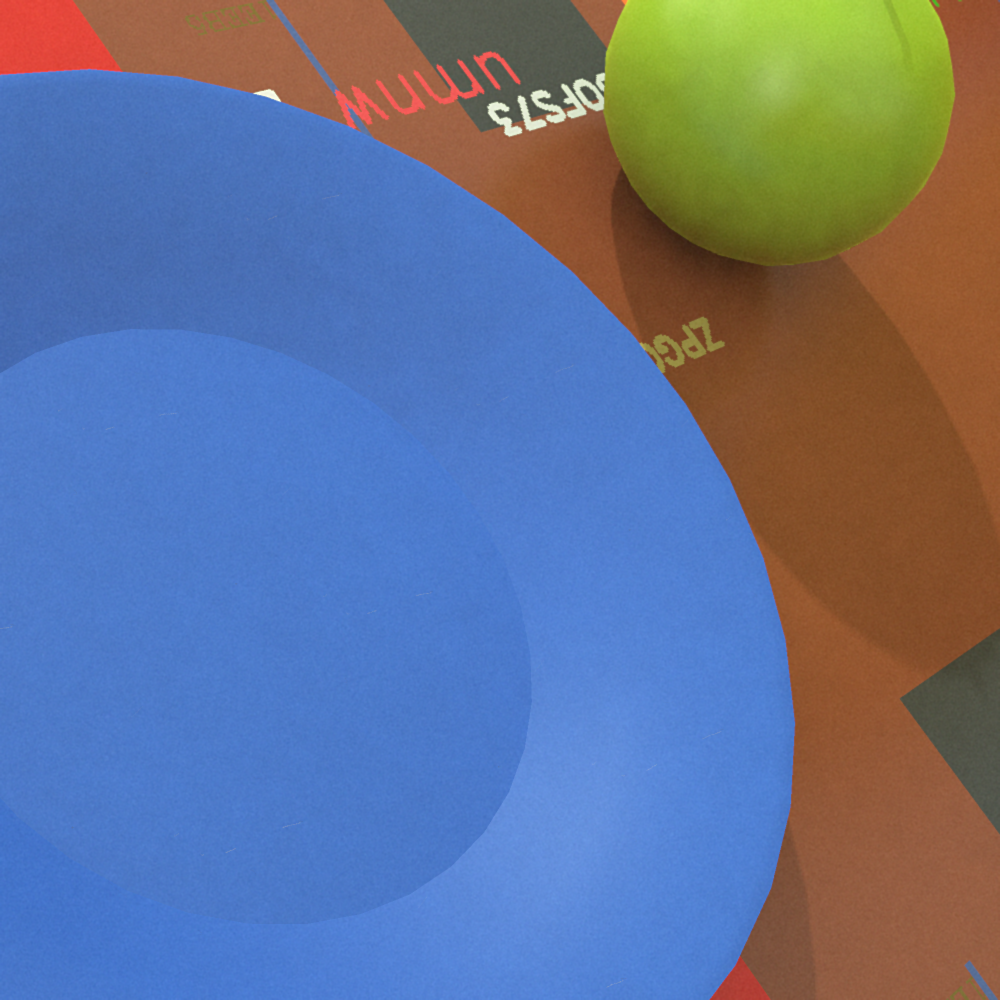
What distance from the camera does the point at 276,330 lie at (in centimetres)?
35.9

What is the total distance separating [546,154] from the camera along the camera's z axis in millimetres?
430

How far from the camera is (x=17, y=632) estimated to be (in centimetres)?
30.4

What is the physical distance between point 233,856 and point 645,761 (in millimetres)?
75

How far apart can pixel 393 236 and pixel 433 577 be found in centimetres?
6.6

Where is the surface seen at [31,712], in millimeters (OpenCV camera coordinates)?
(-70, 32, 298)

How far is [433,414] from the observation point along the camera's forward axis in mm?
366

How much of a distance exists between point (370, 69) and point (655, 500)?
0.117 meters

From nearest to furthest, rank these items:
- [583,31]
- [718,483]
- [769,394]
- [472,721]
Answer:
[472,721], [718,483], [769,394], [583,31]

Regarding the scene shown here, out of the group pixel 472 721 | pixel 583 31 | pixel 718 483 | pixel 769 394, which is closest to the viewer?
pixel 472 721

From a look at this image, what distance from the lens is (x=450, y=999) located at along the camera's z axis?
11.70 inches

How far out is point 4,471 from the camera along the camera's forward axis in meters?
0.318

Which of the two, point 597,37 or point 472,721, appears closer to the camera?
point 472,721

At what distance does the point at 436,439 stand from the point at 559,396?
0.082 feet

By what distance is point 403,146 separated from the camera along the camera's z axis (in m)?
0.409

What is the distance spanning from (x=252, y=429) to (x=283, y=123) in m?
0.058

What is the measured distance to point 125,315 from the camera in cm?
34.5

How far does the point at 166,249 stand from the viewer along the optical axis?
0.351 meters

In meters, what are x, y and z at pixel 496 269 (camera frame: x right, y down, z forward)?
(-0.001, -0.043, 0.374)

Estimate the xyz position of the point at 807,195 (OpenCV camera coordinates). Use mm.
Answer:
(61, -60, 397)

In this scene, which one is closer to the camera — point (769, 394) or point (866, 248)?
point (769, 394)

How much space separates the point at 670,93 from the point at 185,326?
0.366 ft
